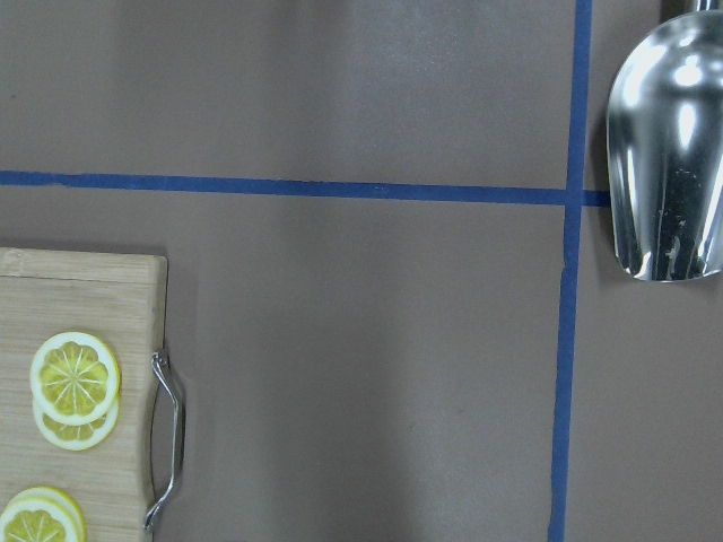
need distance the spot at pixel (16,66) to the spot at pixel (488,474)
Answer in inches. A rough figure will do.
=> It's about 17in.
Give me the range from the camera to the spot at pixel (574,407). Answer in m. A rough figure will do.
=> The depth is 0.32m.
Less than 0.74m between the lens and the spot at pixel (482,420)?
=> yes
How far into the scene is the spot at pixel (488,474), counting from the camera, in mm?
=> It's about 329mm away.
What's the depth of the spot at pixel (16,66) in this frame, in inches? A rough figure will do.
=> Roughly 14in.
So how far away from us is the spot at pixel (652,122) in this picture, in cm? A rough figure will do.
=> About 30cm from the camera.
